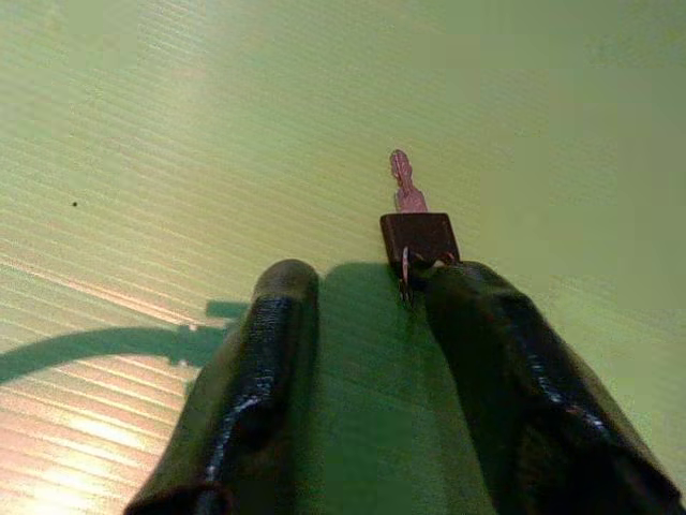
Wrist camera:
Which sits further from the lens, the surface at (342, 469) or the surface at (237, 37)?
A. the surface at (237, 37) B. the surface at (342, 469)
=> A. the surface at (237, 37)
Length of the straight line joining the surface at (342, 469) and the surface at (237, 37)?
A. 6 centimetres B. 13 centimetres
=> B. 13 centimetres
What is the distance between the surface at (175, 49) and the surface at (482, 244), measured point to point?
A. 11 centimetres B. 6 centimetres C. 3 centimetres
=> A. 11 centimetres
